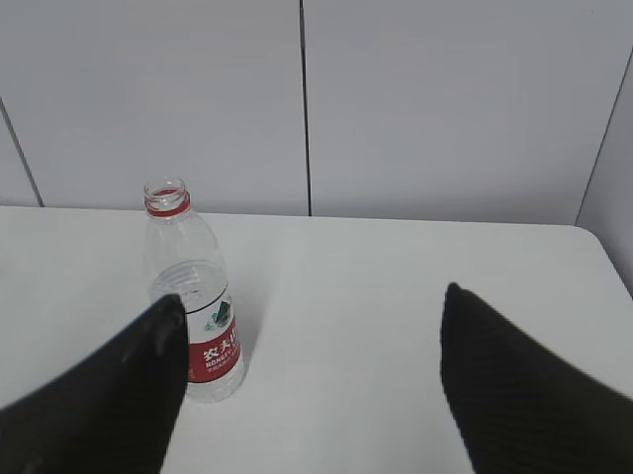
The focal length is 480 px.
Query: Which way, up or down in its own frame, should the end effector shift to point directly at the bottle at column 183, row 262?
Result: down
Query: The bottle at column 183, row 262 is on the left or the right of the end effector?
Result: left
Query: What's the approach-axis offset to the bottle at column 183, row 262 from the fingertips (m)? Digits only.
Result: 0.224
